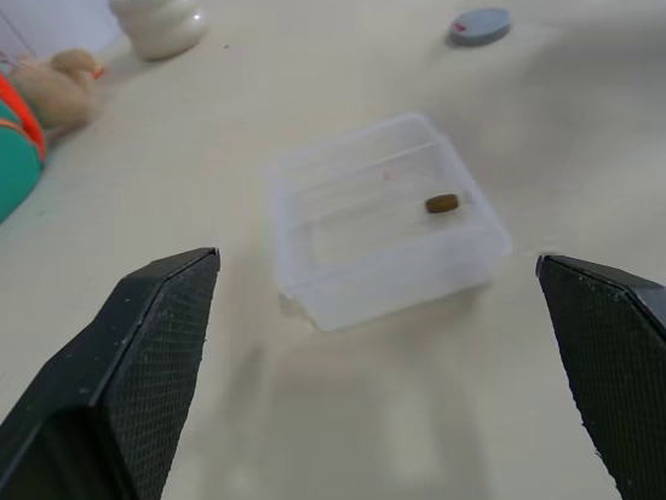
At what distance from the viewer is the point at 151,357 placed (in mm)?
69

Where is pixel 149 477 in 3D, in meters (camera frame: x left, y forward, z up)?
(0.026, 0.070, -0.033)

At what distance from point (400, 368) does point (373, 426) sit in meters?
0.026

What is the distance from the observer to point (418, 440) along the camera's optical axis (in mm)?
175

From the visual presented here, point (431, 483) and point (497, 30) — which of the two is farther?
point (497, 30)

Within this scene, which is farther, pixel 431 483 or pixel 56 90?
pixel 56 90

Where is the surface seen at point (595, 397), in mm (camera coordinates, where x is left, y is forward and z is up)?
(-45, 81, -26)

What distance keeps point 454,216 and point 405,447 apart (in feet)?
0.373

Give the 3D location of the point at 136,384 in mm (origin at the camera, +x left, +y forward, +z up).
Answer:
(26, 65, -18)

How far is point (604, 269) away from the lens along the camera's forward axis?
0.086m

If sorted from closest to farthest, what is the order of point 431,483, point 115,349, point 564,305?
1. point 115,349
2. point 564,305
3. point 431,483

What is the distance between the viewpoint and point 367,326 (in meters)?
0.214

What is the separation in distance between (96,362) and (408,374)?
0.148 m

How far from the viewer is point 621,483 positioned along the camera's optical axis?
73 millimetres

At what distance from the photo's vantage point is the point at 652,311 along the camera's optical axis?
0.223ft

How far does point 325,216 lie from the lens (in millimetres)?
267

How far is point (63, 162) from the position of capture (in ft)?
1.548

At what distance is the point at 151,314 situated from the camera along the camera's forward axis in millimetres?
70

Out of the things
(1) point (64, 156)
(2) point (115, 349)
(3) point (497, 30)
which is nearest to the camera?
(2) point (115, 349)

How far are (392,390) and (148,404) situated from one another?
0.446 ft

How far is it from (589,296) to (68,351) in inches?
3.25

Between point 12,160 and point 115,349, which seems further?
point 12,160

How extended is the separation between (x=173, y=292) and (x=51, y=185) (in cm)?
44.1
